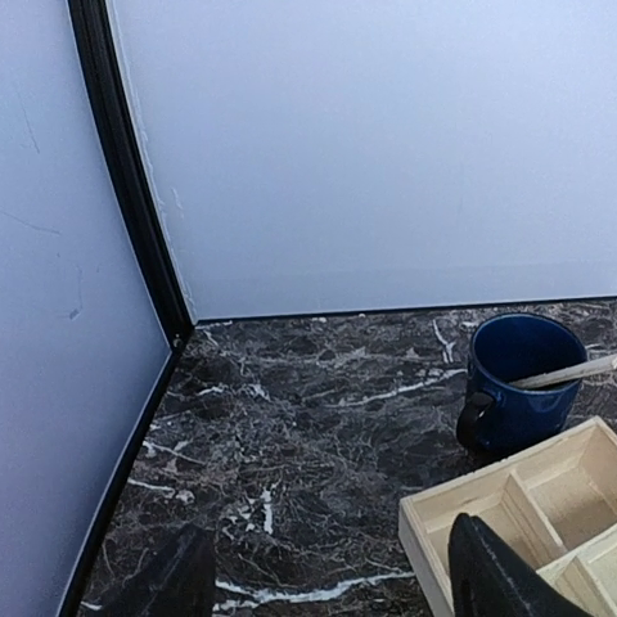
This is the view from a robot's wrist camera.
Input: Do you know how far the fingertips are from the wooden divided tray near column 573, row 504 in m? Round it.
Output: It measures 0.27m.
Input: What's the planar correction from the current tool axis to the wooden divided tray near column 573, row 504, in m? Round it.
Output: It's 0.18m to the right and 0.15m down in the gripper's frame.
